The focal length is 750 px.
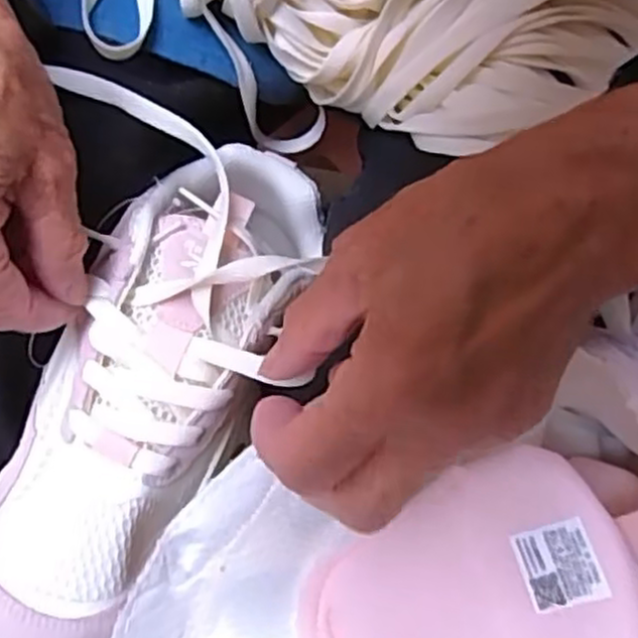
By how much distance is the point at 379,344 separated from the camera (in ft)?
0.658

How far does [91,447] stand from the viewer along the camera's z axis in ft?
0.894

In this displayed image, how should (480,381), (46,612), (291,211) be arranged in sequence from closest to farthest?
1. (480,381)
2. (46,612)
3. (291,211)

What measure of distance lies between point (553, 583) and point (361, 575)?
6.7cm

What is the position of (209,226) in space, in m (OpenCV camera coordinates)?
(-0.044, -0.038, 0.298)

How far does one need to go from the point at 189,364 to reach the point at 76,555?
77mm

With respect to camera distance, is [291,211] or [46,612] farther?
[291,211]

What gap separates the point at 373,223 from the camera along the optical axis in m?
0.222

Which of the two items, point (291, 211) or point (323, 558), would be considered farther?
point (291, 211)

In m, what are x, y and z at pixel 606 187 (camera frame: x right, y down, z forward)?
(0.074, -0.034, 0.194)

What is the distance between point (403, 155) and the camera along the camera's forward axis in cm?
33.1

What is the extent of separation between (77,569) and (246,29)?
22.4 cm

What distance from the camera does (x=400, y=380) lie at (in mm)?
195

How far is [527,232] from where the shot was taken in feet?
0.658

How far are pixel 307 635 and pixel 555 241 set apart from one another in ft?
0.547

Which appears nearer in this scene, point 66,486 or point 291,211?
point 66,486

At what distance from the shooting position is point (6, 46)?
222 millimetres

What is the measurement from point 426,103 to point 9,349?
0.213m

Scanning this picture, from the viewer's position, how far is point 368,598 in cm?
27.3

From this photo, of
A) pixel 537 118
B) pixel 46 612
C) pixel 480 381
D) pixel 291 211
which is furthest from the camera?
pixel 291 211

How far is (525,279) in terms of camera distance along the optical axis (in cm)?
20.0

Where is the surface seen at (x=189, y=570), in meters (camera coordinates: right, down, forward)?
(-0.047, 0.091, 0.273)

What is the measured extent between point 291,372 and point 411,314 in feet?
0.196
